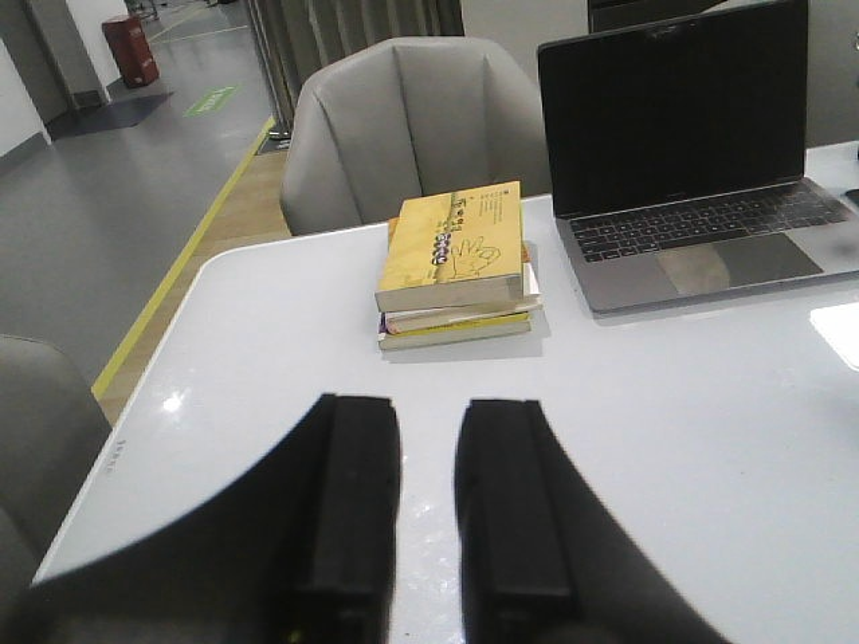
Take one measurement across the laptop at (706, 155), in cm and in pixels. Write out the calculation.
Real size ~ 29.5 cm
Opposite edges: (553, 184), (804, 138)
Size in the image = sqrt((804 - 553)**2 + (184 - 138)**2) = 255 px
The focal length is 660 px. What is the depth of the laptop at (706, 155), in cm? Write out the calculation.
Distance from the camera = focal length * real size / size in the image = 660 * 29.5 / 255 = 76.4 cm
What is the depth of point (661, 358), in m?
0.584
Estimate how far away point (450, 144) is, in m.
1.160
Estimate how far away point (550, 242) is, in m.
0.792
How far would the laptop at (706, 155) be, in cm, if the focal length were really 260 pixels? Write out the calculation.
Distance from the camera = focal length * real size / size in the image = 260 * 29.5 / 255 = 30.1 cm
